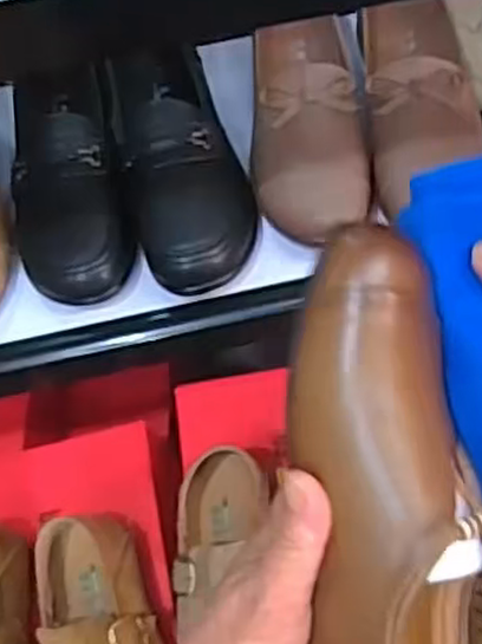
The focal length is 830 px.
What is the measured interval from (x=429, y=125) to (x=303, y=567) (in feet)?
1.220

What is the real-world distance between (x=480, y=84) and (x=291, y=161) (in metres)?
0.176

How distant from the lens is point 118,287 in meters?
0.610

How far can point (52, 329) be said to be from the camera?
63.0 cm

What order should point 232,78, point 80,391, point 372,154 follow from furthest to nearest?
1. point 80,391
2. point 232,78
3. point 372,154

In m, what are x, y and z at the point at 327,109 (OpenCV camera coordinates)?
(0.061, -0.145, 0.586)

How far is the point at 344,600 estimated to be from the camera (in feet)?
1.025

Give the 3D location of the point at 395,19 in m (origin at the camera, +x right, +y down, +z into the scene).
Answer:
(0.120, -0.231, 0.656)

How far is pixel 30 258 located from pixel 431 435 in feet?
1.270

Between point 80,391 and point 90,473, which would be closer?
point 90,473

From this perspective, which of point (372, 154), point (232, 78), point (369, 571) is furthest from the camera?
point (232, 78)

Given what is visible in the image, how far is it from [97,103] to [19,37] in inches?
2.69

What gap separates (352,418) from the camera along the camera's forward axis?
0.318 meters

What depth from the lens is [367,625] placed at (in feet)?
0.997

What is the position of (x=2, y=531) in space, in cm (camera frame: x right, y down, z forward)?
(-18.4, 16.4, 66.1)

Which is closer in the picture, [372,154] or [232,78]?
[372,154]

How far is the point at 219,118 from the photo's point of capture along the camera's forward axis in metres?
0.669

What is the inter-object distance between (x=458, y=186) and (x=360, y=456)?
122 millimetres

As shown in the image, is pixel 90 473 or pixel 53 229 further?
pixel 90 473

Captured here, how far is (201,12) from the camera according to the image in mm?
654

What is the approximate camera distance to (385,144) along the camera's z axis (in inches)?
23.21

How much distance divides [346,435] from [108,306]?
0.347 metres

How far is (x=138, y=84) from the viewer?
2.181 ft
